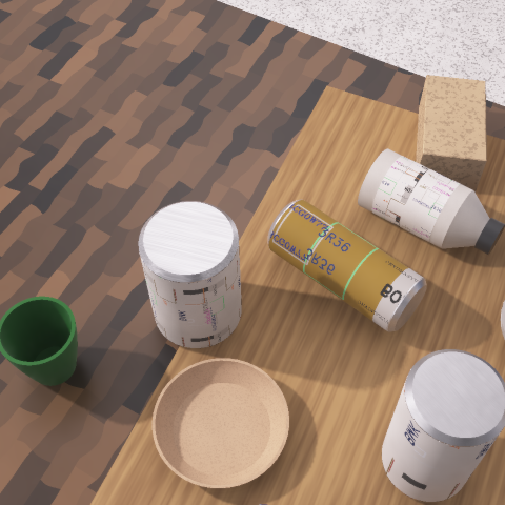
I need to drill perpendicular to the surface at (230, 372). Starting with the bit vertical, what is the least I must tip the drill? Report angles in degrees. about 49 degrees
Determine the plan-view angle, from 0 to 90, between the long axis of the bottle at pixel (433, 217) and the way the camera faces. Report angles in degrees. about 54 degrees
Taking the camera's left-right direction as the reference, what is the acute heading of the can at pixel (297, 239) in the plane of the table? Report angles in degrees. about 41 degrees
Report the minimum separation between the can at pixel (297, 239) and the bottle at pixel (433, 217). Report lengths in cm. about 3.7 cm
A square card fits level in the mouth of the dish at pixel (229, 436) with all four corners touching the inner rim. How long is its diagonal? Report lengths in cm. about 9.9 cm
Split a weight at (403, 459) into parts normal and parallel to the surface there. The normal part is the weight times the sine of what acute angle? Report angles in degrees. about 0 degrees
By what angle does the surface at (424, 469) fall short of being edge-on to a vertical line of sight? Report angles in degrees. about 0 degrees
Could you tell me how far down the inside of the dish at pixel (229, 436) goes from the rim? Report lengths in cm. about 1.6 cm
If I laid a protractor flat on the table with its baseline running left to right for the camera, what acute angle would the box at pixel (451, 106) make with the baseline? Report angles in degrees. about 81 degrees
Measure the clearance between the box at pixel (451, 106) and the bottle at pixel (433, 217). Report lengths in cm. about 0.7 cm
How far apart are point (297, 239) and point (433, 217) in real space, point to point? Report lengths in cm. about 11.9 cm
